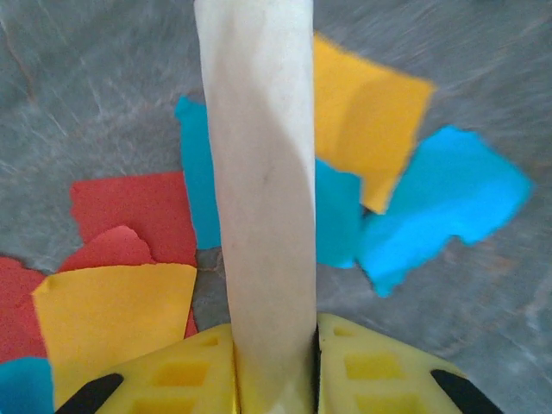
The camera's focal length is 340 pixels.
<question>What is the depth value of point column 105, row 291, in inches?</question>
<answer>Approximately 4.6 inches</answer>
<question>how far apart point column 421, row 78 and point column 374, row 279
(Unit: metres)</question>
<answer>Approximately 0.078 metres</answer>
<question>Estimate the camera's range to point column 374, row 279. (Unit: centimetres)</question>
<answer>Approximately 13.1 centimetres</answer>
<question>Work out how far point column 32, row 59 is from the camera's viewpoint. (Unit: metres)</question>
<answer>Approximately 0.106 metres</answer>
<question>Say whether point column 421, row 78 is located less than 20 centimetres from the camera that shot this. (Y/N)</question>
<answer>Y</answer>
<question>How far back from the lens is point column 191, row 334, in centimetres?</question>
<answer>Approximately 12.2 centimetres</answer>
